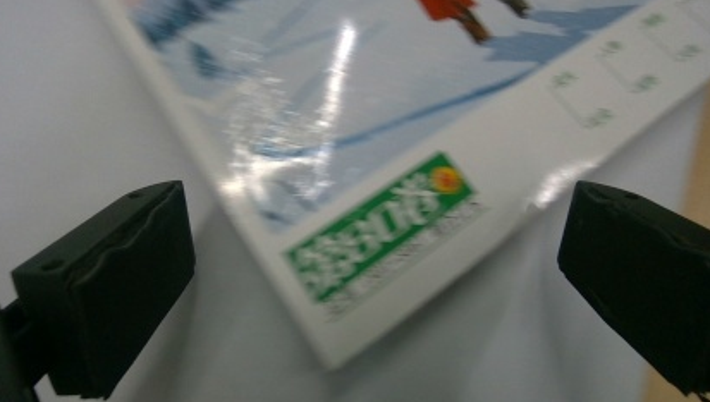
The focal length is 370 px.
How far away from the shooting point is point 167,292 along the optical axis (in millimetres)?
76

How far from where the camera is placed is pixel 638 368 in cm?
11.3

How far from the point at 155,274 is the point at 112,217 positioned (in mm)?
13

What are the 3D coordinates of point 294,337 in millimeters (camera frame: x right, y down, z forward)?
(-17, 37, 102)

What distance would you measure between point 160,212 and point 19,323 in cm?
2.7

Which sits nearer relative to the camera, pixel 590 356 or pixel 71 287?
pixel 71 287

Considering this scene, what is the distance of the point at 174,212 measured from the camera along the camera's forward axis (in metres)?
0.08

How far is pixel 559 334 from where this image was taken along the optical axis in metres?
0.11

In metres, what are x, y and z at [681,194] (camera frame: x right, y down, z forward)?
(0.115, -0.002, 0.131)

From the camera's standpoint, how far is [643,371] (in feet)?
0.37

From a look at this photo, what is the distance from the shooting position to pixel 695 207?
13.2 centimetres

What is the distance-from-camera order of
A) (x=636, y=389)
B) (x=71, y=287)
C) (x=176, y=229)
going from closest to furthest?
(x=71, y=287) < (x=176, y=229) < (x=636, y=389)

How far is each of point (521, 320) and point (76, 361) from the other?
0.358 feet

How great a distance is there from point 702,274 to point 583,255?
0.82 inches

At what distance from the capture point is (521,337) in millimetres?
110

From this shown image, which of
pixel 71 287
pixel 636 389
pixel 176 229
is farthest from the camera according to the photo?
pixel 636 389

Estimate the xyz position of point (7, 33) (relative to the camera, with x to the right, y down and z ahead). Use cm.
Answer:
(-11.3, -5.5, 11.9)

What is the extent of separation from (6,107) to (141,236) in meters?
0.09

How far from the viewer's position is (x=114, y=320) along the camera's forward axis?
6.1 centimetres

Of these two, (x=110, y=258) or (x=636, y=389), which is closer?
(x=110, y=258)

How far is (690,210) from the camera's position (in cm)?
12.9
